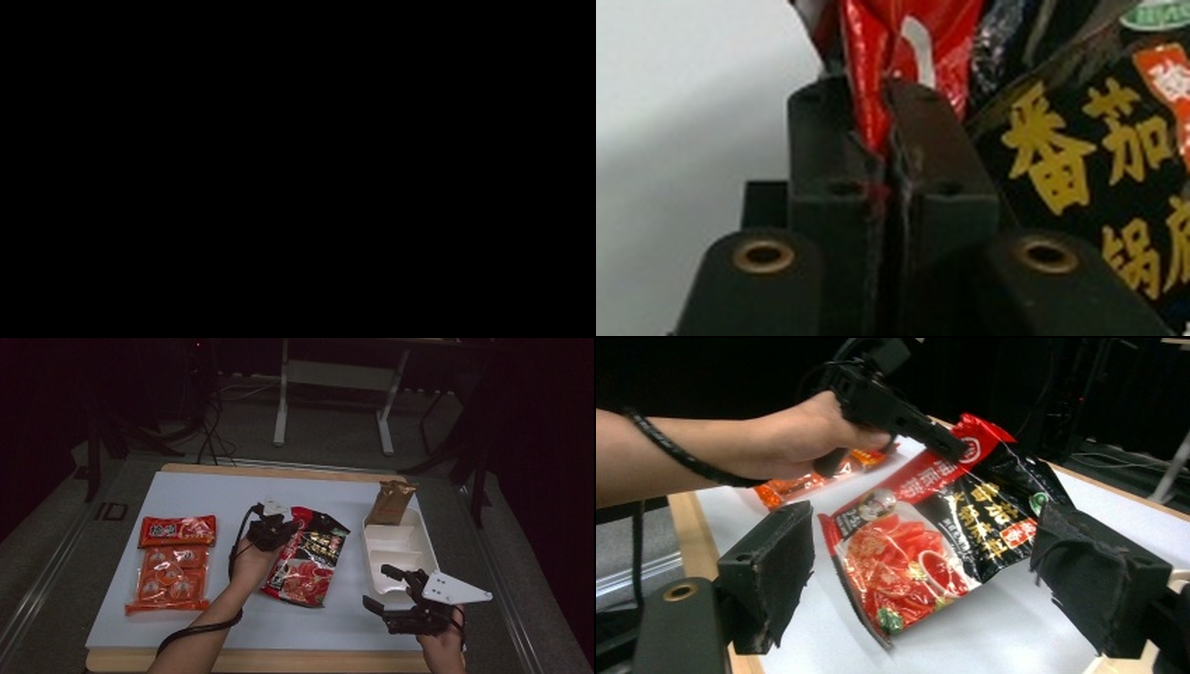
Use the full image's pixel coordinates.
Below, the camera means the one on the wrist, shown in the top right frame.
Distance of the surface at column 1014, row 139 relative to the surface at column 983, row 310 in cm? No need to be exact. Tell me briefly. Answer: About 5cm.
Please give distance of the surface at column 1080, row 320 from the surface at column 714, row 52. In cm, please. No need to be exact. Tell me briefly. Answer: About 21cm, straight-line.
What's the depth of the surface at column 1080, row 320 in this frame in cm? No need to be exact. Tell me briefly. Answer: It's about 7cm away.
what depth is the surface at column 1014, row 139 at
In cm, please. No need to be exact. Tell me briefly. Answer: Close to 12cm.
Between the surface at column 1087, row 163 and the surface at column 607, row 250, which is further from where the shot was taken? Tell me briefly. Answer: The surface at column 607, row 250 is farther.
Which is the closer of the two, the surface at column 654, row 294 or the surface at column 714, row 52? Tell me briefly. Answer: The surface at column 654, row 294, I think.
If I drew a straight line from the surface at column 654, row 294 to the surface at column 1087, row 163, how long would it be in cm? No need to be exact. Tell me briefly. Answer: It's about 13cm.
